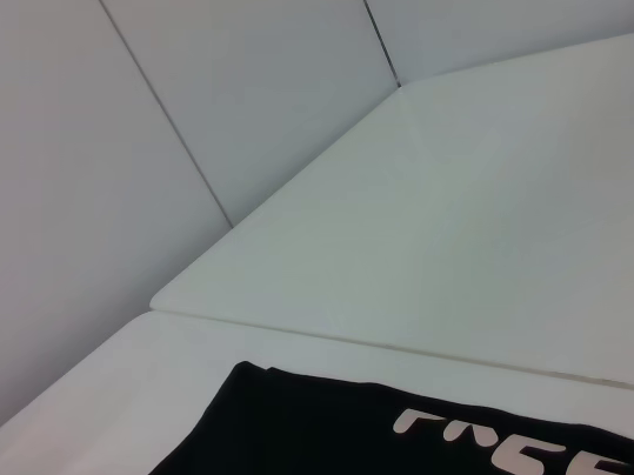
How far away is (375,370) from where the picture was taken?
533 mm

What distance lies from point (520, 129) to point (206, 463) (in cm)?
49.9

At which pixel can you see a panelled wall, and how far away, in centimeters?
(120, 131), 86.9 centimeters

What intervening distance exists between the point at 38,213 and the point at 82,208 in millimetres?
51

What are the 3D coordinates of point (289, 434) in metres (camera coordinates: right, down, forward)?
(-0.019, 0.141, 0.511)

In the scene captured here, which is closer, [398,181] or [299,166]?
[398,181]

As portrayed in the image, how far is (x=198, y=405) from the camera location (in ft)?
1.993

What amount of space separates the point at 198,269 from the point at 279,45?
349 mm

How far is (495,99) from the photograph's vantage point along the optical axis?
2.976 feet

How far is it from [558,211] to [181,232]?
50.2 cm

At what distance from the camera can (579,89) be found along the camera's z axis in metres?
0.812

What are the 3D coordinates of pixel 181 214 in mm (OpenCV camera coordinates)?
(-176, -30, 931)

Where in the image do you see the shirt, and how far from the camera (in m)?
(333,448), 0.478 m

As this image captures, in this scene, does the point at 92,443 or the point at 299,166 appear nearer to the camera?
the point at 92,443

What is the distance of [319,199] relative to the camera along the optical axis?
0.894 m

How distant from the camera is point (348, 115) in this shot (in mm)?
1100

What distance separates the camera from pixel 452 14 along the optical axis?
1.012 m

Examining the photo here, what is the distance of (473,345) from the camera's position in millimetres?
506

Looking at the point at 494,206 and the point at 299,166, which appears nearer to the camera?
the point at 494,206
